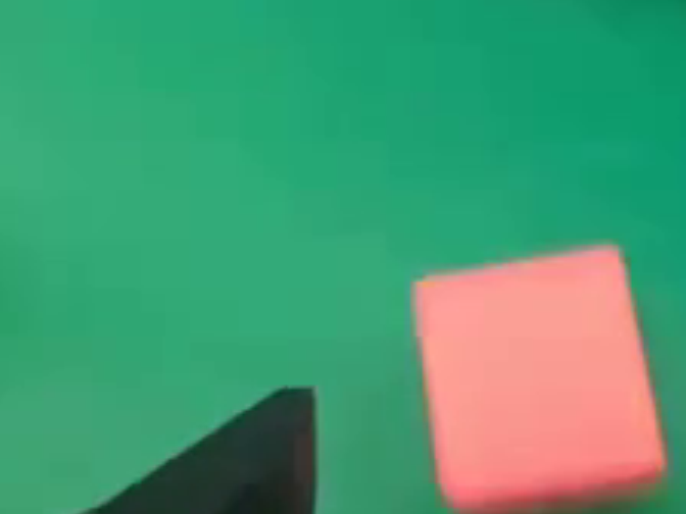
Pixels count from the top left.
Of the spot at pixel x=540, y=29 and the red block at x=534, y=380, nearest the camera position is the red block at x=534, y=380.
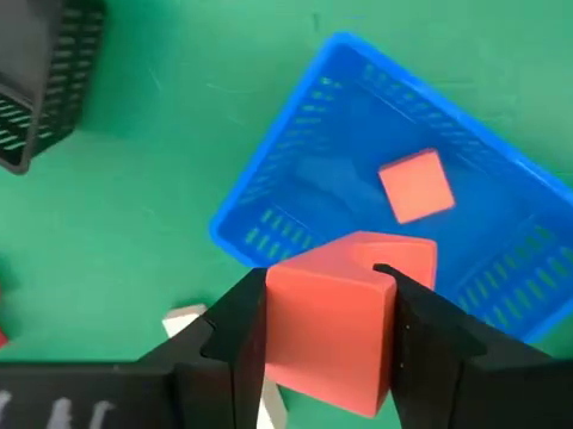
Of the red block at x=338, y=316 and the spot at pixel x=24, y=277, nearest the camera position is the red block at x=338, y=316.
